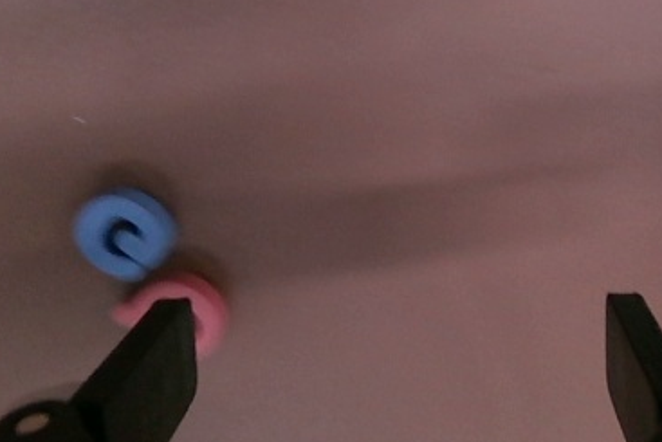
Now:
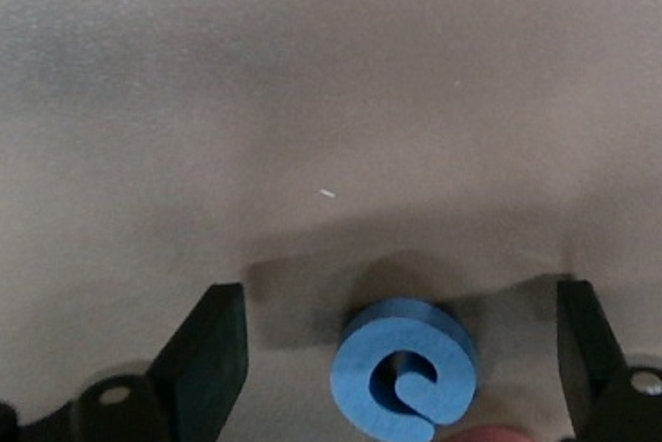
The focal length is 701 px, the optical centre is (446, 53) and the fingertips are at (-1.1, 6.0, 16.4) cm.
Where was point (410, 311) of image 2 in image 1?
[129, 194]
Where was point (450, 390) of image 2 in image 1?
[150, 245]
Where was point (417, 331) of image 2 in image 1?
[131, 207]
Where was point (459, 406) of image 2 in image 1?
[156, 256]
